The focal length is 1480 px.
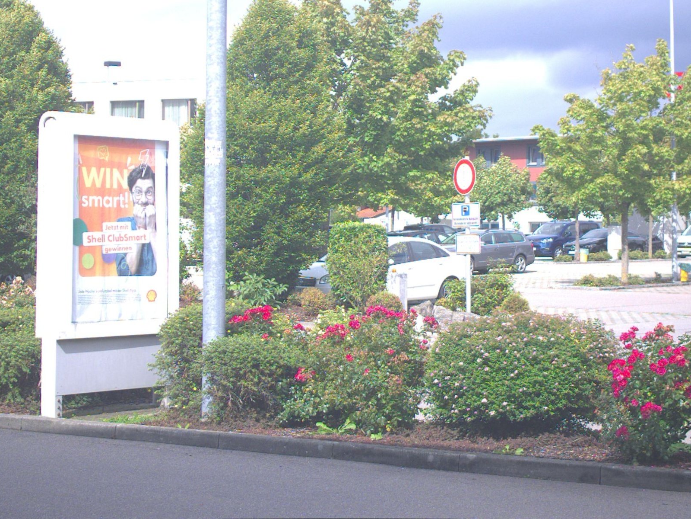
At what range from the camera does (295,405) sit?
1175 cm

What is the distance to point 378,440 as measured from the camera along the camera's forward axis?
418 inches

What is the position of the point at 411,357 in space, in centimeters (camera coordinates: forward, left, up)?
(1088, -49, -71)

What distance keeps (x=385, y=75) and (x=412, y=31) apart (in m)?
2.87

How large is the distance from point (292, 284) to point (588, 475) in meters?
17.9

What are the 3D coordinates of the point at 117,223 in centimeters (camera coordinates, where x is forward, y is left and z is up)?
(1337, 206, 32)

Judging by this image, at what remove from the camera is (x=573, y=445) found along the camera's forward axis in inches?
407

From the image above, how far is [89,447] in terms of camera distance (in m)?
11.2

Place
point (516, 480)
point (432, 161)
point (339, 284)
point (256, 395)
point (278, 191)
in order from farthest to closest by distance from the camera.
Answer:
point (432, 161)
point (339, 284)
point (278, 191)
point (256, 395)
point (516, 480)

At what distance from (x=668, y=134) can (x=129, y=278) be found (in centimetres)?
2937

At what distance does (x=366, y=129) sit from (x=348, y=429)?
61.4ft

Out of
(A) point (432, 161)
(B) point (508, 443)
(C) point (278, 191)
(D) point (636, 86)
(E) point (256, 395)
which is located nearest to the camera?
(B) point (508, 443)

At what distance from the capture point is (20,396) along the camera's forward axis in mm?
13641

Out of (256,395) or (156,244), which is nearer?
(256,395)

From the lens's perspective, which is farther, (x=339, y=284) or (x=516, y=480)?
(x=339, y=284)

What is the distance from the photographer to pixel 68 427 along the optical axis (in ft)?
38.6

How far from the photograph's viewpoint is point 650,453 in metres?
9.34

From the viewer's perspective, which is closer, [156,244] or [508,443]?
[508,443]

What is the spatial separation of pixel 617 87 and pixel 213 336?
91.7 feet

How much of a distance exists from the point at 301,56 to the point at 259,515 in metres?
19.2

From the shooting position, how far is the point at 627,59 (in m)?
40.6

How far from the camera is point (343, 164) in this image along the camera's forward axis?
26.8 metres

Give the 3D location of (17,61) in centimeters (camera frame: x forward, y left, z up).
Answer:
(3286, 729, 437)
